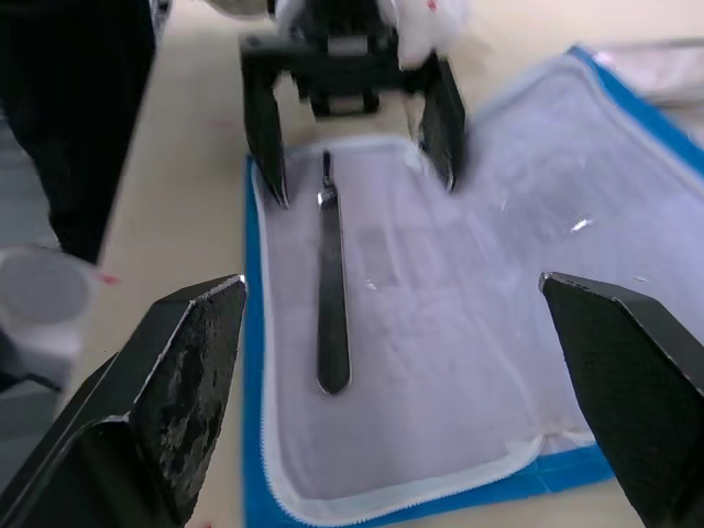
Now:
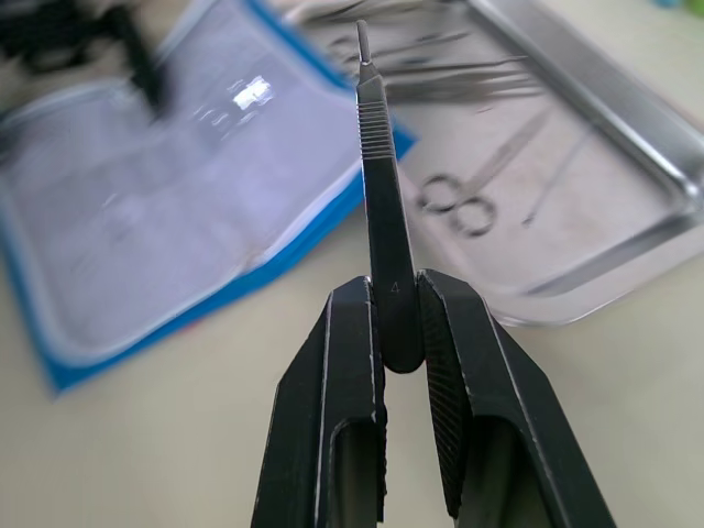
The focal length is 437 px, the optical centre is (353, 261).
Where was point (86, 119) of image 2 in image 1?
[369, 172]
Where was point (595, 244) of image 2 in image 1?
out of view
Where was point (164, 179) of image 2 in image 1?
[454, 263]
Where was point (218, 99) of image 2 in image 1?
[534, 182]
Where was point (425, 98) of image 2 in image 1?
out of view
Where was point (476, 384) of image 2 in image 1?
on the gripper
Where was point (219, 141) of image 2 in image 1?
[530, 233]
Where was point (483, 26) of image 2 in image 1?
out of view
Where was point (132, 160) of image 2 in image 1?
[417, 229]
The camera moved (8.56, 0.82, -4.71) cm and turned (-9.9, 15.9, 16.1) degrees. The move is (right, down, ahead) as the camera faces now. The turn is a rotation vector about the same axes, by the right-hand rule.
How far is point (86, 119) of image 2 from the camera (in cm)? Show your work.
Same point in image 1: (369, 172)
Lens distortion: small
Corrected for the turn = (369, 172) rotated by (9.9, -15.9, -16.1) degrees = (205, 102)
Shift in x = 205 - 86 = 119 px
Pixels from centre = 205 - 353 = -148 px
Depth = (focal length * move right - pixels from centre * move ahead) / shift = (437 * 8.56 - (-148) * (-4.71)) / 119 = (3740.72 - 697.08) / 119 = 3043.64 / 119 = 25.6 cm
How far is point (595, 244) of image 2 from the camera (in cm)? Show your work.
Same point in image 1: out of view, so can't triangulate
Estimated depth ~ 24.3 cm
